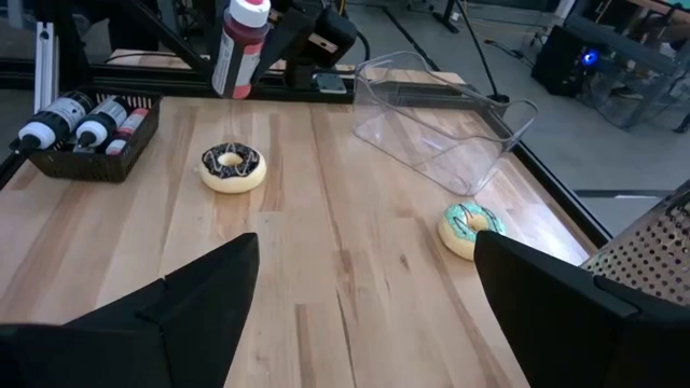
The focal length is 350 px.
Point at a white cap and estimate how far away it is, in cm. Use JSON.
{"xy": [35, 128], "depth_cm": 37.5}
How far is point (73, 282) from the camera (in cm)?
32.7
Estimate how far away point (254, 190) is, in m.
0.455
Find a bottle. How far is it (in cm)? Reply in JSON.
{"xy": [240, 19], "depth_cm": 25.5}
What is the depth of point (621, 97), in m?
2.893
